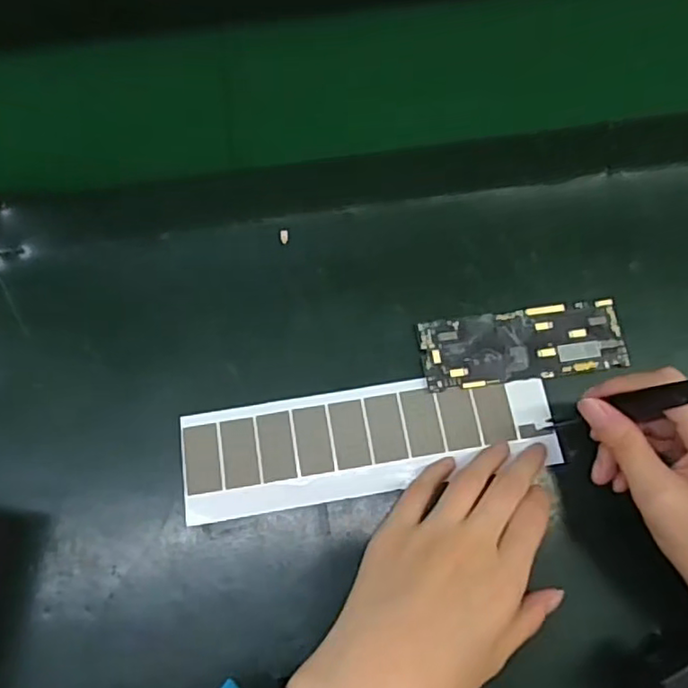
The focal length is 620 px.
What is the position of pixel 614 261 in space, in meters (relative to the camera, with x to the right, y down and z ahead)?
(0.177, -0.054, 0.405)

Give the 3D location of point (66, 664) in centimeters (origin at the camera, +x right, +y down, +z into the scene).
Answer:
(-14.8, 17.1, 33.1)

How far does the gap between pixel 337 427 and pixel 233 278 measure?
0.117 metres

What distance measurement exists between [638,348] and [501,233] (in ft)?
0.366

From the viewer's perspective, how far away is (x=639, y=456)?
1.001 feet

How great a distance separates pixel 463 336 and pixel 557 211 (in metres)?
0.109

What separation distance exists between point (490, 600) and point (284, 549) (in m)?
0.119

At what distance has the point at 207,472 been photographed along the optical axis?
360 mm

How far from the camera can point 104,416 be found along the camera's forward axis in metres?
0.369

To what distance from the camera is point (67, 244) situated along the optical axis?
402 millimetres

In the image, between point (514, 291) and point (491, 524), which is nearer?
point (491, 524)

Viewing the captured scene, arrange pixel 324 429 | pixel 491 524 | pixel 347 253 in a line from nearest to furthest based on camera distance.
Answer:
1. pixel 491 524
2. pixel 324 429
3. pixel 347 253

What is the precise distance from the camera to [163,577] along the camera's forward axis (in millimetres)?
345

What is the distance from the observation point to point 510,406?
374 millimetres

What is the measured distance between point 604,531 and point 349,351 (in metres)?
0.178

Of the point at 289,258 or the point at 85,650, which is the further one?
the point at 289,258

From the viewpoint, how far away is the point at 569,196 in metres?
0.412

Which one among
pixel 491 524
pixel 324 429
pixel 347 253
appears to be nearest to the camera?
pixel 491 524

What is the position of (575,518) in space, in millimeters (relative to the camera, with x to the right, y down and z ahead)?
(133, 100, 355)

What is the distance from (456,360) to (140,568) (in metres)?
0.219

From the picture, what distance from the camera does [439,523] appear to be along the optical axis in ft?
1.003

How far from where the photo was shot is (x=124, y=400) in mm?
373
